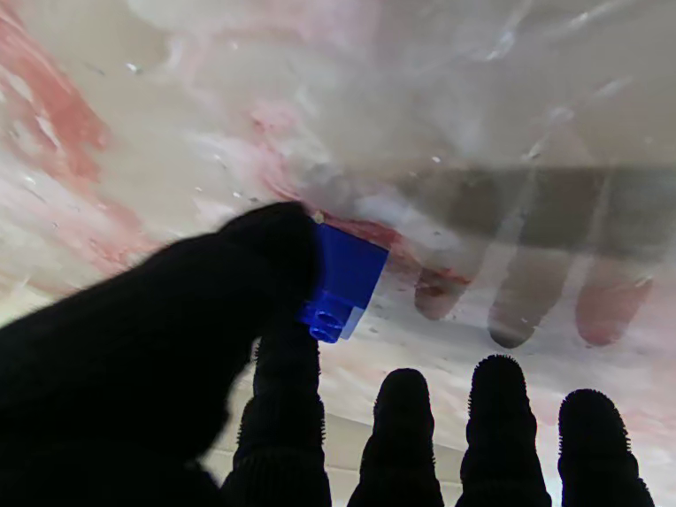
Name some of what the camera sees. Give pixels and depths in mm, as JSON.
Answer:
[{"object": "blue brick", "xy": [343, 281], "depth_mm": 136}]

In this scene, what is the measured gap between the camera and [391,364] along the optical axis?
0.224 metres

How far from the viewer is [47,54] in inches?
4.84

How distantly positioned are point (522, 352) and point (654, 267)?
6.8 cm

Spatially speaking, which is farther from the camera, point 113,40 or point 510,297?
point 510,297

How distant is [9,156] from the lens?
181mm

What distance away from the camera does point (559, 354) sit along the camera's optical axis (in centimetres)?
15.8

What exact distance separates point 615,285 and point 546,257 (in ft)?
0.062

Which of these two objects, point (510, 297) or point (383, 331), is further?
point (383, 331)

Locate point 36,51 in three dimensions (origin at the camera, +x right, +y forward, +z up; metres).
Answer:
(-0.074, 0.124, 0.050)

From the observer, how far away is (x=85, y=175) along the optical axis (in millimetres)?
173

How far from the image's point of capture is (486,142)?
0.311ft

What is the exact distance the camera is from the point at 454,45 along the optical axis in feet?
0.263

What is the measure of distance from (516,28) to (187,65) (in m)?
0.070

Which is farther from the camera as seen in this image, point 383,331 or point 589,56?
point 383,331

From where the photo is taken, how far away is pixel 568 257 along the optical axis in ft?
0.376

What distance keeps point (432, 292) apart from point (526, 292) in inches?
1.19

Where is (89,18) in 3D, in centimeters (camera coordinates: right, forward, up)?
(-5.3, 10.7, 5.0)
